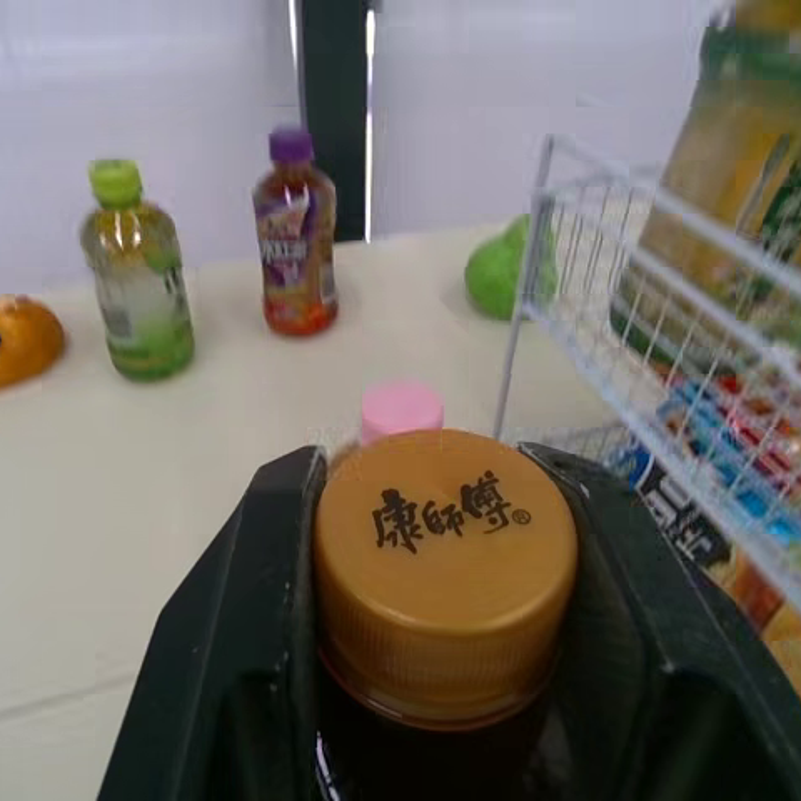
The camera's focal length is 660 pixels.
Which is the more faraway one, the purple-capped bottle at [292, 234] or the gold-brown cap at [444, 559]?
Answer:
The purple-capped bottle
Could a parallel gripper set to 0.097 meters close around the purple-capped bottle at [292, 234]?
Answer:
Yes
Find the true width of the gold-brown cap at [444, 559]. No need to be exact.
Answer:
About 0.03 meters
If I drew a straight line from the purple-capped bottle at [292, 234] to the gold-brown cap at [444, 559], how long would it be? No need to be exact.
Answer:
About 0.44 meters
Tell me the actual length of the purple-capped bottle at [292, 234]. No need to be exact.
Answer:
About 0.16 meters
